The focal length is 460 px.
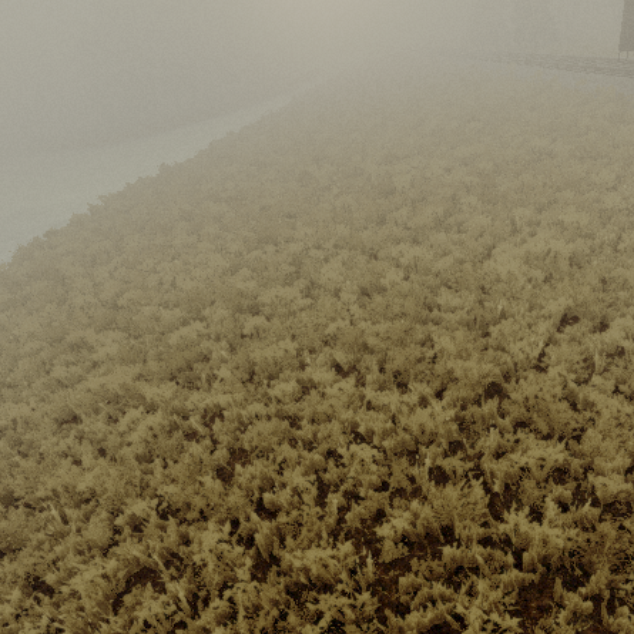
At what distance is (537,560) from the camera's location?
14.3 ft

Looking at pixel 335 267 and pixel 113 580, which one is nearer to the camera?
pixel 113 580

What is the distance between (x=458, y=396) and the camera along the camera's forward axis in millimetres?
6452

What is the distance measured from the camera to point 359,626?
4331 mm

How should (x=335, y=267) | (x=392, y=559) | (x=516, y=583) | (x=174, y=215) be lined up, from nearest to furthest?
(x=516, y=583) → (x=392, y=559) → (x=335, y=267) → (x=174, y=215)

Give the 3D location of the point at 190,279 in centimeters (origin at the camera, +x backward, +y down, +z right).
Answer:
(-1320, -95, -348)

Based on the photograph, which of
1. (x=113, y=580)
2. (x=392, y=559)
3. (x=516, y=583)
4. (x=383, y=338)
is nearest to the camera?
(x=516, y=583)

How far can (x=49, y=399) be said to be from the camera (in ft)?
30.2

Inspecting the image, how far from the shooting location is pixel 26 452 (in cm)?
821

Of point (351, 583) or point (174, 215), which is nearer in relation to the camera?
point (351, 583)

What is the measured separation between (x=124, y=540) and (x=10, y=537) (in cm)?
162

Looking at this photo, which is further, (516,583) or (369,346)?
(369,346)

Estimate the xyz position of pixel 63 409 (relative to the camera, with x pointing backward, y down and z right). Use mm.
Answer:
(-8735, 1780, -4705)

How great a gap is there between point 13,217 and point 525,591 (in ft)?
109

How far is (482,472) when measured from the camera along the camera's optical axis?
5563 millimetres

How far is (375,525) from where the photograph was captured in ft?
17.4

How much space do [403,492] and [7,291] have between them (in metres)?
15.0

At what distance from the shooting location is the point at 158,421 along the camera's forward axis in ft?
23.7

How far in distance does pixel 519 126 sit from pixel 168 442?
58.0ft
